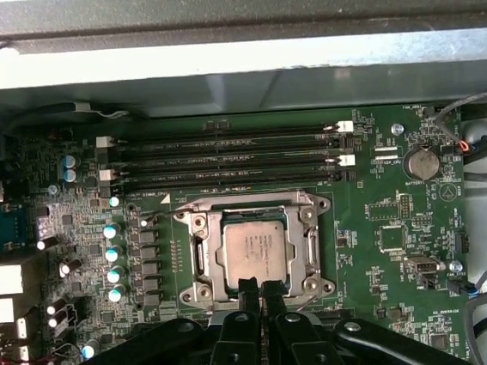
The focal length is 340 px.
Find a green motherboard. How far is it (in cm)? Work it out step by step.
Position in the image: (376, 172)
Endpoints: (34, 231), (464, 231)
Apparent span = 464 - 34 = 430 px
Actual span ~ 28.6 cm
Distance from the camera = focal length * actual span / apparent span = 340 * 28.6 / 430 = 22.6 cm
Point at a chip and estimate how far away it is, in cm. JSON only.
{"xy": [67, 218], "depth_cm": 22.1}
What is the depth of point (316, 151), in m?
0.219
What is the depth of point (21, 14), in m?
0.072
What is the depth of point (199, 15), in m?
0.072
